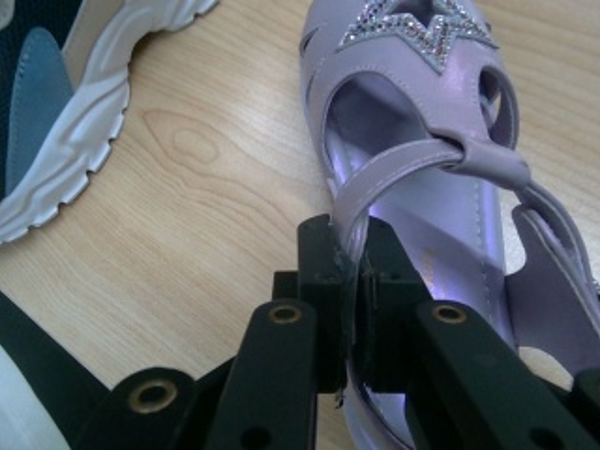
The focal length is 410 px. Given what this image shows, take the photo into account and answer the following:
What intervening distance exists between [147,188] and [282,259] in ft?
0.234

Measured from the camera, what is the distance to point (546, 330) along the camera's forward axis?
0.364 feet

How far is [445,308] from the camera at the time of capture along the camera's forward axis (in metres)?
0.072

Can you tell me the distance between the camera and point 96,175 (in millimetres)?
191

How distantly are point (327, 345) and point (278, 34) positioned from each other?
161mm

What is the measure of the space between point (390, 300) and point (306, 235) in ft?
0.099

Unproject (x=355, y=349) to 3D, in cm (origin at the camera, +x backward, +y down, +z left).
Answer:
(-8.6, 2.6, -1.2)

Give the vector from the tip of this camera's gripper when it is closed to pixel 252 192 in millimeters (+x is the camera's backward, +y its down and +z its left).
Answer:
(-64, -20, 31)

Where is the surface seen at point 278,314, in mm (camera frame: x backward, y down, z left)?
(-74, 16, 4)

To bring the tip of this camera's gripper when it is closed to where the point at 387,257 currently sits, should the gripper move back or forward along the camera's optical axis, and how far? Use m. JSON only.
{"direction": "back", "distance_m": 0.026}

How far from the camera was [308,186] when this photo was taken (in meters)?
0.172

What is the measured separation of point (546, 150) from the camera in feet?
0.517

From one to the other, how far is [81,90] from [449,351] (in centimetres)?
17.8

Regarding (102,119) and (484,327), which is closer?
(484,327)

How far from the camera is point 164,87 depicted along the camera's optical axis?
0.196m

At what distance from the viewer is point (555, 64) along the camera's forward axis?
0.540ft

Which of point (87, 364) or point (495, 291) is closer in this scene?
point (495, 291)

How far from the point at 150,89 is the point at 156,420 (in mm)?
179

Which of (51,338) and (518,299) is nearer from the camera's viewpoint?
(518,299)

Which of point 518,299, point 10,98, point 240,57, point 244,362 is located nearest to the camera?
point 244,362

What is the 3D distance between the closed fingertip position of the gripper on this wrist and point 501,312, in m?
0.061

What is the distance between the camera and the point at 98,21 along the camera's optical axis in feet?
0.538

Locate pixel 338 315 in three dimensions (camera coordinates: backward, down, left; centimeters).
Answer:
(-7.8, 1.7, -0.7)

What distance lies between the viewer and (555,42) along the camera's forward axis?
0.167 meters

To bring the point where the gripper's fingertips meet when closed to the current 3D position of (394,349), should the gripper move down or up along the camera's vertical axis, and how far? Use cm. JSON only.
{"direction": "down", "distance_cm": 1.8}

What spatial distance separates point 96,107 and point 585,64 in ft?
0.679

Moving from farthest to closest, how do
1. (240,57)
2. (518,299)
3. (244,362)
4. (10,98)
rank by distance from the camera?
(240,57) > (10,98) > (518,299) > (244,362)
